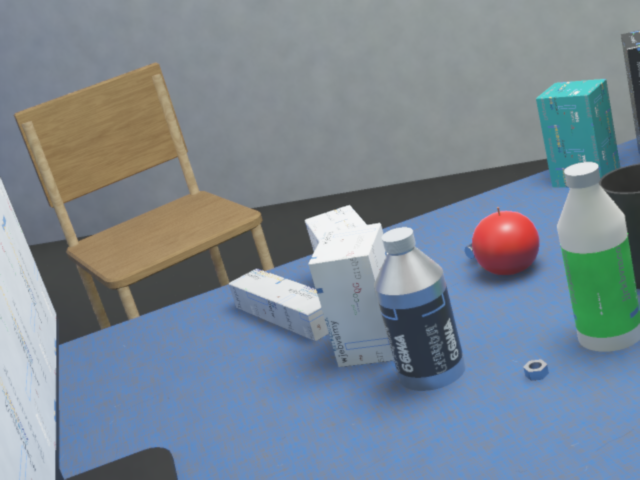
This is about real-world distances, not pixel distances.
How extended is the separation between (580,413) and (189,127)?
3278 mm

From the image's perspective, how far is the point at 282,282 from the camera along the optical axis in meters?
1.186

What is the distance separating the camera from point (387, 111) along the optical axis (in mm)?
3746

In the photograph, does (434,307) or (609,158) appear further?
(609,158)

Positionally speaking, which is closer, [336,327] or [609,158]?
[336,327]

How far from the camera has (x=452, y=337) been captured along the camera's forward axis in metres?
0.935

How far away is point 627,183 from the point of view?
1.027 metres

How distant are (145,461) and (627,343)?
0.473m

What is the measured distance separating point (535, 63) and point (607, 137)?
233.6 cm

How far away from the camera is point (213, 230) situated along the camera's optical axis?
248.9cm

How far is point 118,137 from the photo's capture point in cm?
269.1

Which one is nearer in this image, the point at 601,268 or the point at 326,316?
the point at 601,268

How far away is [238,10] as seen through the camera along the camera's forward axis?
146.31 inches

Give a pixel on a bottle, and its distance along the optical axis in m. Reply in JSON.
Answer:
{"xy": [417, 315], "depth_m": 0.911}

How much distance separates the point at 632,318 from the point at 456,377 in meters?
0.174

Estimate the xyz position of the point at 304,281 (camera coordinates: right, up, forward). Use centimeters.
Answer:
(-2.0, -5.4, 126.3)

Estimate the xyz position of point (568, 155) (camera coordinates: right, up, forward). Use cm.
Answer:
(33.1, 11.2, 129.6)

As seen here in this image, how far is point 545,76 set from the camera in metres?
3.548
